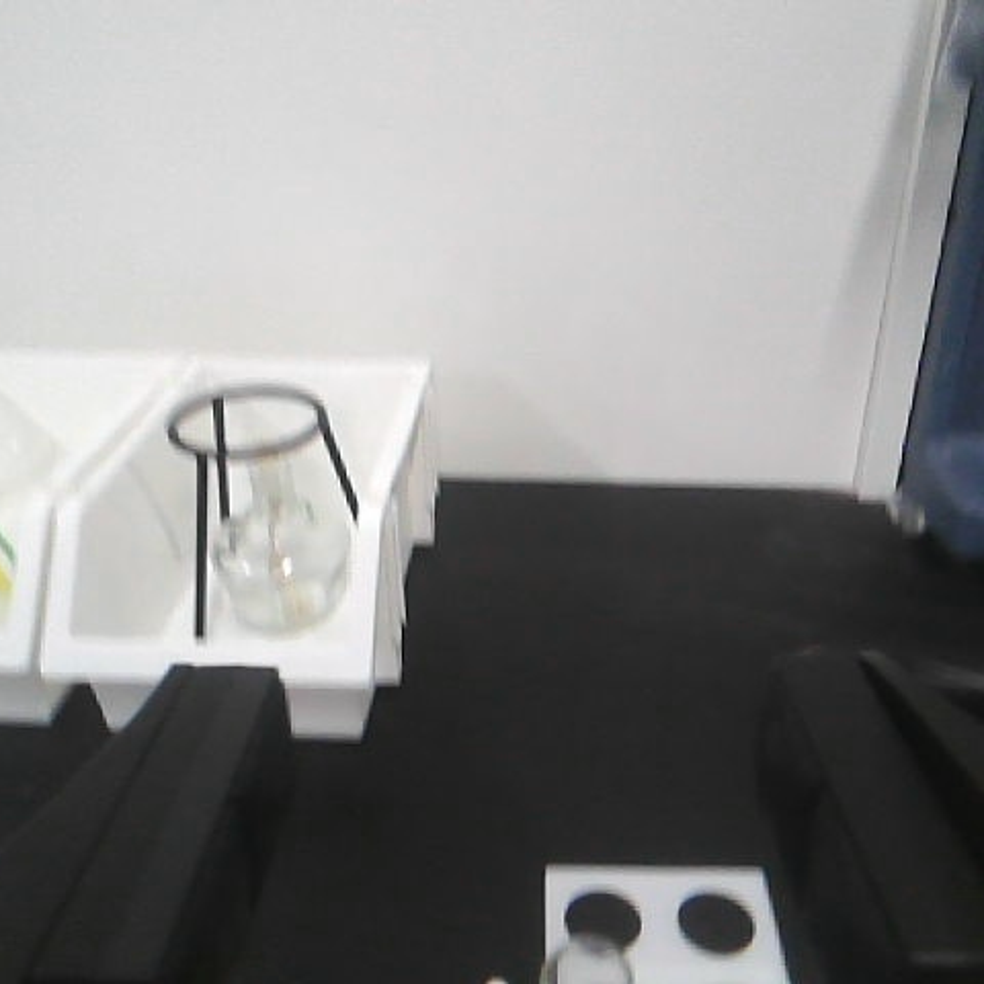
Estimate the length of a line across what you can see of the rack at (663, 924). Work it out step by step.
True size ≈ 6.9 cm
Edges: (544, 924), (775, 924)
Size in the image = 775 - 544 = 231 px
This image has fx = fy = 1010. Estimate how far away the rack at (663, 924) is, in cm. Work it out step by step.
Distance = focal length · true size / size in the image = 1010 · 6.9 / 231 = 30.2 cm
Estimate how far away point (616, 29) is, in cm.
59.8
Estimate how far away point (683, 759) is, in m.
0.491
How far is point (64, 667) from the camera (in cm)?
46.5
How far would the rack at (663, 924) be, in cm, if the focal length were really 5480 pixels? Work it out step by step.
Distance = focal length · true size / size in the image = 5480 · 6.9 / 231 = 163.7 cm
